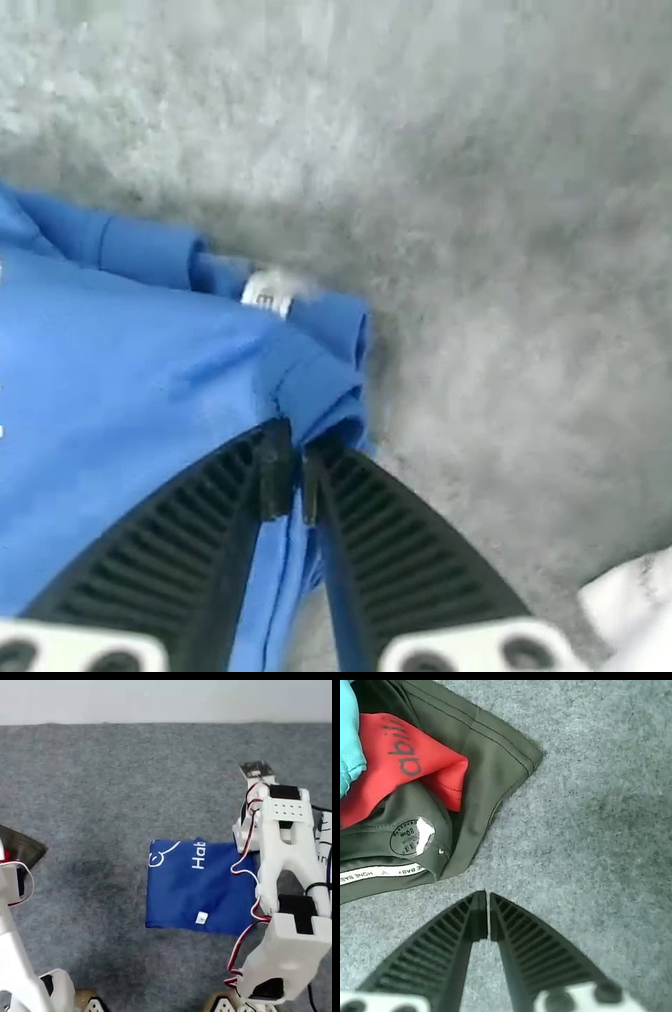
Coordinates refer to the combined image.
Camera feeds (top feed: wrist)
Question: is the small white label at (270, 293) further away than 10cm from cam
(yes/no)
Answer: Yes

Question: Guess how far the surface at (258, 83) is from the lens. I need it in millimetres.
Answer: Maybe 137mm.

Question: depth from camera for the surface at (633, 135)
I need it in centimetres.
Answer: Depth: 14.0cm.

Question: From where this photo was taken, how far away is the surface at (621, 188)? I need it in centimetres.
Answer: Estimated at 14.4cm.

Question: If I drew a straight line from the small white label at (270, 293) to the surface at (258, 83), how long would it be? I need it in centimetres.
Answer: About 4.6cm apart.

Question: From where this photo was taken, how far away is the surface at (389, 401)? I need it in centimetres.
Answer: Its depth is about 16.5cm.

